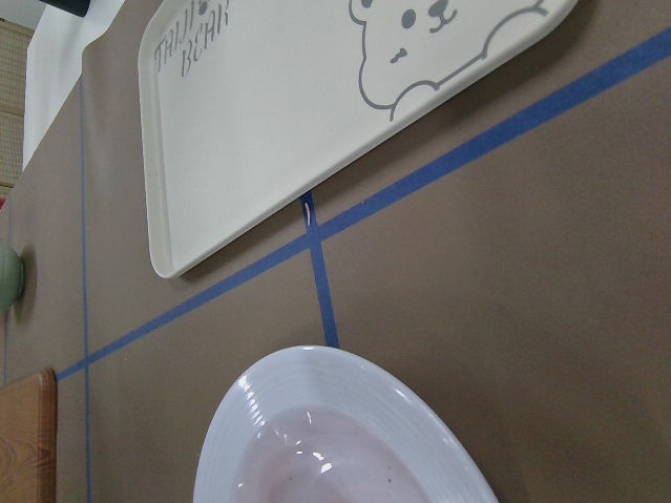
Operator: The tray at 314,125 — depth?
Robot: 11.9 inches
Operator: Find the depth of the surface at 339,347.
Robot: 10.8 inches
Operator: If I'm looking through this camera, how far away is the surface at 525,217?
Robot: 8.0 inches
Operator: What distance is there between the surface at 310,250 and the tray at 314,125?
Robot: 3.1 inches
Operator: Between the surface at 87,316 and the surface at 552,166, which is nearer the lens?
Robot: the surface at 552,166
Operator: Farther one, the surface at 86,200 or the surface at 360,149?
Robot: the surface at 86,200
